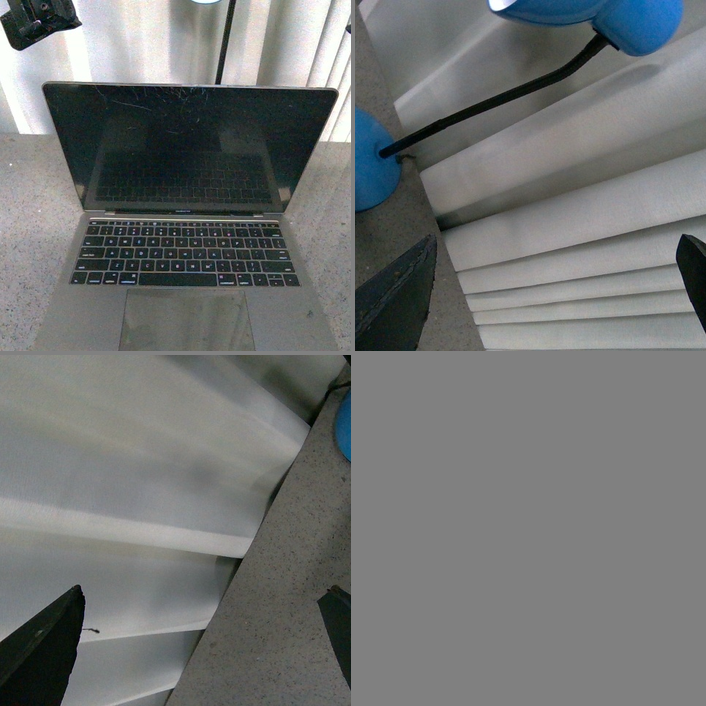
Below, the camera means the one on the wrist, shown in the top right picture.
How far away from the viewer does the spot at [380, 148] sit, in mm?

Close to 370 mm.

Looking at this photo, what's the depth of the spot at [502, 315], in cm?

40 cm.

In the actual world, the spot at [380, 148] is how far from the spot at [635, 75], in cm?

Around 31 cm, point to point.

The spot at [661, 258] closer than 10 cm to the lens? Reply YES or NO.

NO.

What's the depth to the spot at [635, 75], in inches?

10 in from the camera.

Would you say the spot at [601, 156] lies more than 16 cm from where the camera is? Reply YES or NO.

YES.

